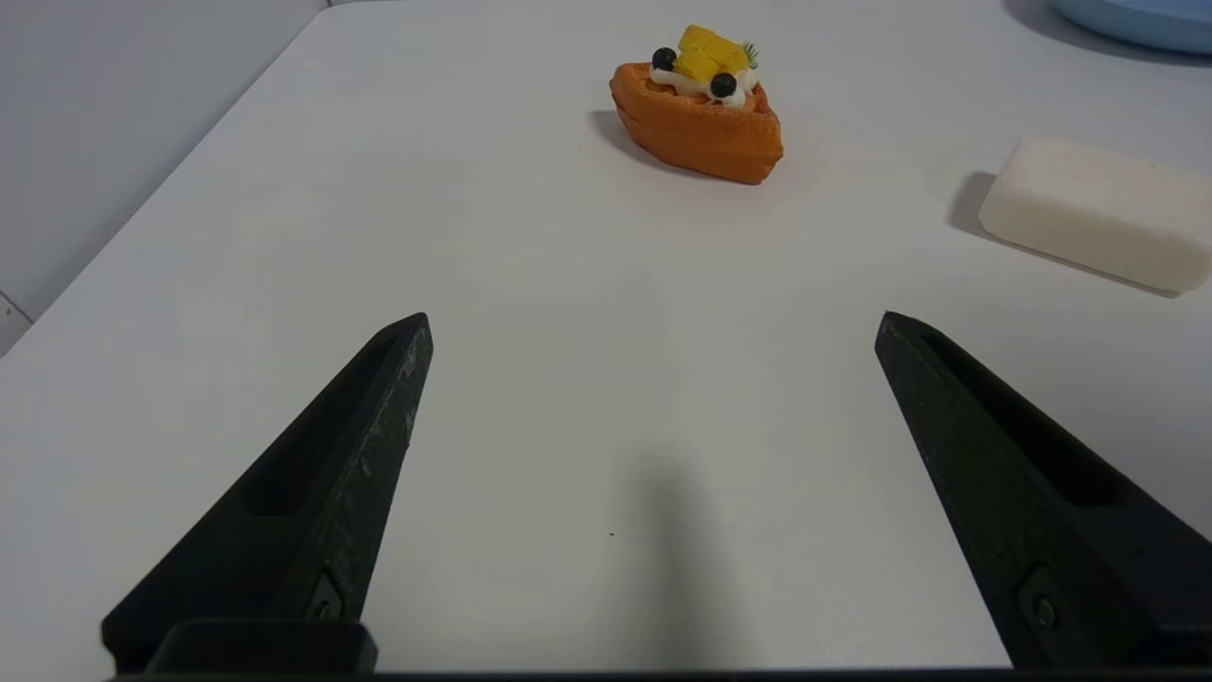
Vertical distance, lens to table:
17.4 centimetres
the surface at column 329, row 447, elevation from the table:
10.5 centimetres
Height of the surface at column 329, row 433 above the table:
10.4 centimetres
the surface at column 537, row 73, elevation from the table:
0.0 centimetres
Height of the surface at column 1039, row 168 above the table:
2.7 centimetres
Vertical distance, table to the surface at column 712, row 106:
3.4 centimetres
